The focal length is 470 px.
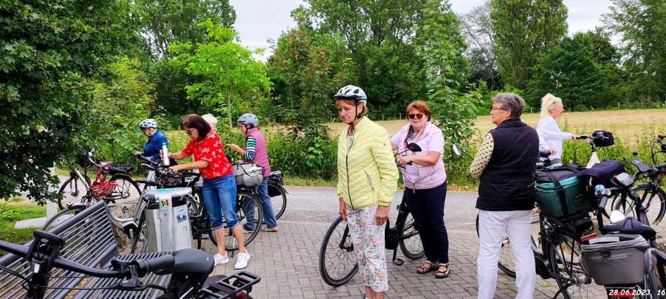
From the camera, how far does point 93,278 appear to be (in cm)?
341

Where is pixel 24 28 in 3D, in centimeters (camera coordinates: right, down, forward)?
(-307, -120, 468)

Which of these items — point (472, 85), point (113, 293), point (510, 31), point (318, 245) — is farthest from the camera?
point (510, 31)

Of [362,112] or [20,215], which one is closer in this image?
[362,112]

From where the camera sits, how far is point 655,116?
27742mm

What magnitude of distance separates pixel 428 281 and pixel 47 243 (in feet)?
11.9

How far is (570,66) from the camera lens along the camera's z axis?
157 feet

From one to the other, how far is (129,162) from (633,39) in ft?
153

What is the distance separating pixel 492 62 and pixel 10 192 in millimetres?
67363

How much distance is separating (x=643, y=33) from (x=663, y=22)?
10.6 feet

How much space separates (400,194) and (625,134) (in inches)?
320

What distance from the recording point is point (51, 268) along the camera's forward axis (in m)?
2.08

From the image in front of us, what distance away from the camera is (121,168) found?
9325mm

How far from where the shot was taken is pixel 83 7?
5.76 metres

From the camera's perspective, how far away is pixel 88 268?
6.59ft

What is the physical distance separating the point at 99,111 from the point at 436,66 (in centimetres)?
937

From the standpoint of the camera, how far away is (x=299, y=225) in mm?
7510

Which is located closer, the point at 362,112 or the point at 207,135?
the point at 362,112

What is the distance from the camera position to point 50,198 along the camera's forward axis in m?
5.64

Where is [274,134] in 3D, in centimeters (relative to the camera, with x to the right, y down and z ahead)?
(-171, -43, 1377)

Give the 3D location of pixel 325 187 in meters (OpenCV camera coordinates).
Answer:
(-0.18, 0.98, 12.15)

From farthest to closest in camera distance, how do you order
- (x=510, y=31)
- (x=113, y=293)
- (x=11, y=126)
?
(x=510, y=31) > (x=11, y=126) > (x=113, y=293)

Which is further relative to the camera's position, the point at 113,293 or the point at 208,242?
the point at 208,242
